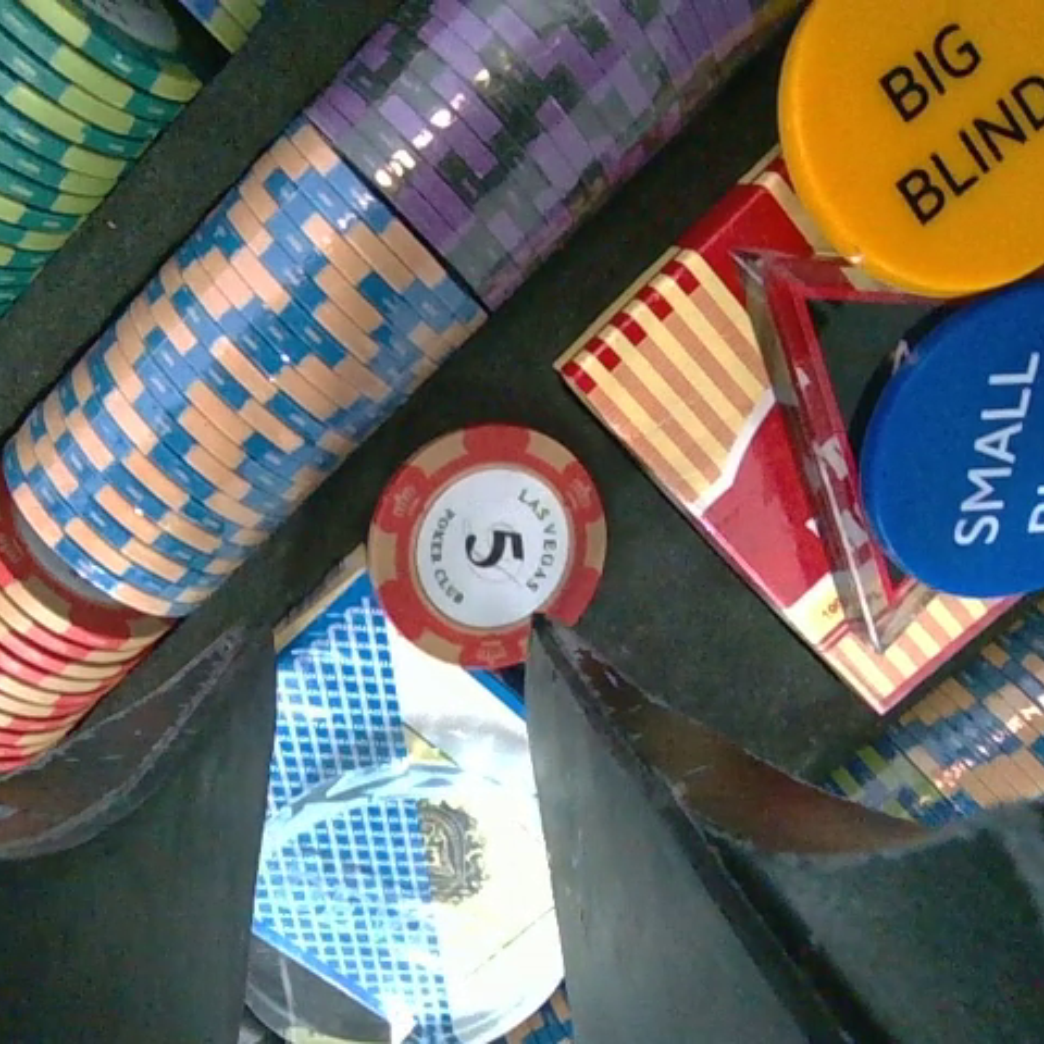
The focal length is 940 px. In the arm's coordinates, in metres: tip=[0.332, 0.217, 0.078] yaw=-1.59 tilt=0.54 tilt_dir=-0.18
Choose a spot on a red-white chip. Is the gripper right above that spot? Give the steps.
Red-white chip: at (488, 531)
Spot straight below the gripper: (400, 632)
Offset right in the image ~ 0.015 m
Offset up in the image ~ 0.015 m
Image right, in the arm's axes = (cos(yaw), sin(yaw)) = (cos(-1.59), sin(-1.59)) = (-0.019, -1.000)
Image up, in the arm's axes = (-sin(yaw), cos(yaw)) = (1.000, -0.019)
Move = offset right * image right + offset up * image up = 0.015 * (-0.019, -1.000) + 0.015 * (1.000, -0.019) = (0.015, -0.015) m
Goal = tip + move = (0.332, 0.217) + (0.015, -0.015) = (0.347, 0.202) m
Distance to move = sqrt(0.015**2 + (-0.015)**2) = 0.021 m
Lined up (within 0.02 m)? 0.021 >= 0.02, so no
